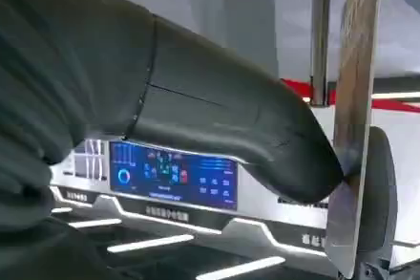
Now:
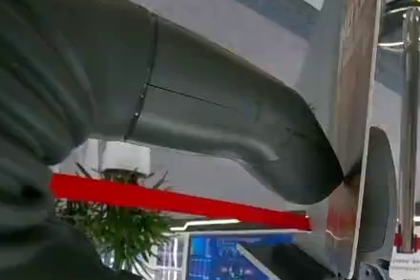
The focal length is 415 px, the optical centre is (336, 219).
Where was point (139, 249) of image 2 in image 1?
hidden
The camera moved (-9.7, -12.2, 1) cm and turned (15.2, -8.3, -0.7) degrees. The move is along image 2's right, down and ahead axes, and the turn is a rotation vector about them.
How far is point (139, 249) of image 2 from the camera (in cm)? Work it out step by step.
Same point in image 1: hidden, so can't triangulate
Depth by eye: about 264.0 cm
